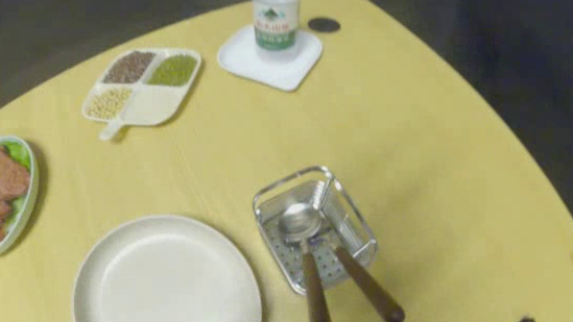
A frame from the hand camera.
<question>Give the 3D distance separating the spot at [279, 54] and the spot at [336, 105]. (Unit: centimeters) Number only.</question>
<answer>12.3</answer>
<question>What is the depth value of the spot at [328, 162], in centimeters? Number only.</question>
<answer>40.8</answer>
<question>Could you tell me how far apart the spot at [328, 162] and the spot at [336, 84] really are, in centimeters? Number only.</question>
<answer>15.3</answer>
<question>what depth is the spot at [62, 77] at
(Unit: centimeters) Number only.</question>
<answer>51.6</answer>
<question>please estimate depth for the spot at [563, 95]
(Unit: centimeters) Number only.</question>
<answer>61.2</answer>
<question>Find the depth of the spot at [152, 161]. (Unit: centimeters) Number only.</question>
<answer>41.0</answer>
